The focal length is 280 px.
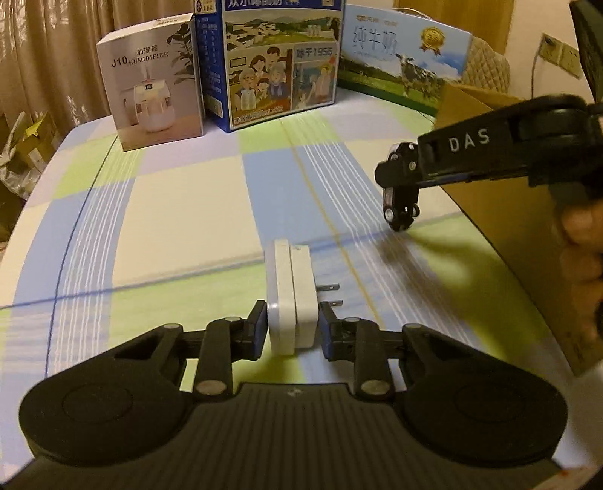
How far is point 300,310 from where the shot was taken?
0.135 m

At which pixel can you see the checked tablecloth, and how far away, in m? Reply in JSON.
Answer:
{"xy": [181, 211], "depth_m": 0.285}

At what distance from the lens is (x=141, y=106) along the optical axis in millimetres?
326

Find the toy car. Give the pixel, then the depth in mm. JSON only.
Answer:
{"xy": [401, 194], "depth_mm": 185}

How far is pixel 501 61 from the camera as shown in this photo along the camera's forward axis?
581 mm

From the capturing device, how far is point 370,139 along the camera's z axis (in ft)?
1.323

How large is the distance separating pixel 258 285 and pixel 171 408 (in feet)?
0.588

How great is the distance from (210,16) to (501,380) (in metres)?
0.432

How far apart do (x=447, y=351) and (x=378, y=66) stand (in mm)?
583

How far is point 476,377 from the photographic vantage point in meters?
0.056

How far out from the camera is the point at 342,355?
10.4 cm

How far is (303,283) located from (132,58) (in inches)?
14.30

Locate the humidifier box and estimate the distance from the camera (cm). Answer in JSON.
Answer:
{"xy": [151, 83], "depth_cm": 30.6}

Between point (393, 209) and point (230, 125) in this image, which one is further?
point (230, 125)

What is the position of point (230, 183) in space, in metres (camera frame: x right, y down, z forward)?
(-0.074, -0.065, 0.317)

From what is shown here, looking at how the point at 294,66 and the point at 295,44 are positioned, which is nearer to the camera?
the point at 295,44

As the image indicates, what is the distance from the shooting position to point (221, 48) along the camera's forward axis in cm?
30.0

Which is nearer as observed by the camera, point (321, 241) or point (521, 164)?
point (521, 164)

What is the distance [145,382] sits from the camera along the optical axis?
0.057 meters

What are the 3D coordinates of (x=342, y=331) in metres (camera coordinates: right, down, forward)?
(0.019, 0.037, 0.108)
